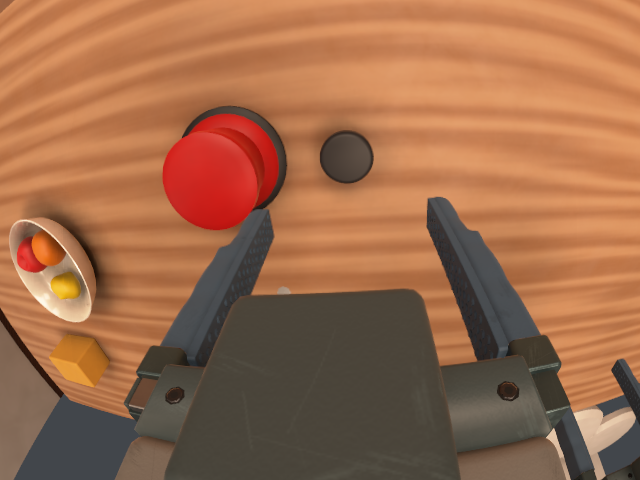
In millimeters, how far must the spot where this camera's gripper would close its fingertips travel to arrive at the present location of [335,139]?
105

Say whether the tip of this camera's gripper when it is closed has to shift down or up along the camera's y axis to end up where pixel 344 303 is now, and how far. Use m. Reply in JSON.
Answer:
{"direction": "down", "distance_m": 0.021}

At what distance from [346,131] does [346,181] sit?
0.041 m

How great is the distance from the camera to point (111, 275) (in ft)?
1.272

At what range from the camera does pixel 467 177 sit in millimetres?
284

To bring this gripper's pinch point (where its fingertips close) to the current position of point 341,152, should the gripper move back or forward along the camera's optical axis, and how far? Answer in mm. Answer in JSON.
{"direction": "forward", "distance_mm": 86}

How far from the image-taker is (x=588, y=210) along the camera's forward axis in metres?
0.283

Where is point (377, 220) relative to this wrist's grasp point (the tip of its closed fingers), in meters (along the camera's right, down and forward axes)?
(0.041, -0.007, 0.148)

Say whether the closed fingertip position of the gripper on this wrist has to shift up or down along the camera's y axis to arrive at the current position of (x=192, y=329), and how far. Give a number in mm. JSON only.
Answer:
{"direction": "down", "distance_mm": 39}

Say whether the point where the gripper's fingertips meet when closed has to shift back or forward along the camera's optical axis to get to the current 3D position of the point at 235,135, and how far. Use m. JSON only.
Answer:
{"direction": "forward", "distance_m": 0.085}

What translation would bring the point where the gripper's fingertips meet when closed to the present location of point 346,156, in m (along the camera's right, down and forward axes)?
(0.006, -0.055, 0.087)

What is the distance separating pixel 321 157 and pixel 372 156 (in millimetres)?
41

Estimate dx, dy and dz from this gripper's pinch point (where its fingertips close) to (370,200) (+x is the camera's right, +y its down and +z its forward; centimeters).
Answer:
(3.3, -2.6, 13.8)

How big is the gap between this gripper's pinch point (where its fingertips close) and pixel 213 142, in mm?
127

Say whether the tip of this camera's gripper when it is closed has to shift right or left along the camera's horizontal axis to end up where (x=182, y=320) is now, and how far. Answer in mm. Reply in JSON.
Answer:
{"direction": "left", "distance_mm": 59}

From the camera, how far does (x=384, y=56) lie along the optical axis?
9.42 inches

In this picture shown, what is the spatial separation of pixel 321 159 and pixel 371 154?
0.040 metres

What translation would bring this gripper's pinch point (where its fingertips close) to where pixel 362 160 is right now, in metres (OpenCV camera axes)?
(0.019, -0.052, 0.087)

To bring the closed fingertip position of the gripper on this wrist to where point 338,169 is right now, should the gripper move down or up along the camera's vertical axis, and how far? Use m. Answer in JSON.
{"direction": "up", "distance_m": 0.045}

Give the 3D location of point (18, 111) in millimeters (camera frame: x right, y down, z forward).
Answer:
(-393, -167, 274)
